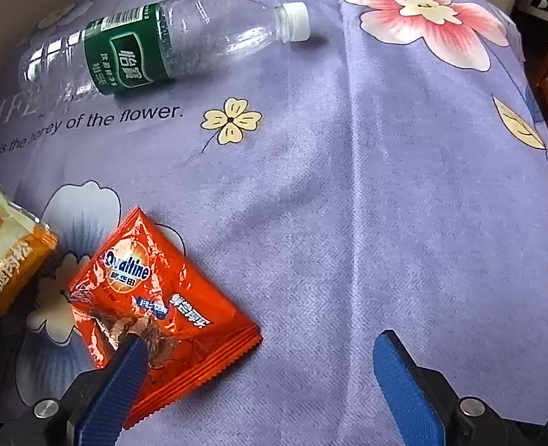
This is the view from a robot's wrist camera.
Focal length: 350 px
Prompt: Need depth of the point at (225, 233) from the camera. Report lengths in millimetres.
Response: 197 mm or so.

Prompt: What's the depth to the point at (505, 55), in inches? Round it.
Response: I'd say 9 in.

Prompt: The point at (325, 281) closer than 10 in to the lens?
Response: Yes

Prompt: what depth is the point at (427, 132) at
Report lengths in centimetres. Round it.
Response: Estimated at 21 cm.

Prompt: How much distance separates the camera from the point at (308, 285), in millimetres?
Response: Looks like 182 mm.

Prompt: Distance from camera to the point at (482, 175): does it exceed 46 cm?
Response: No

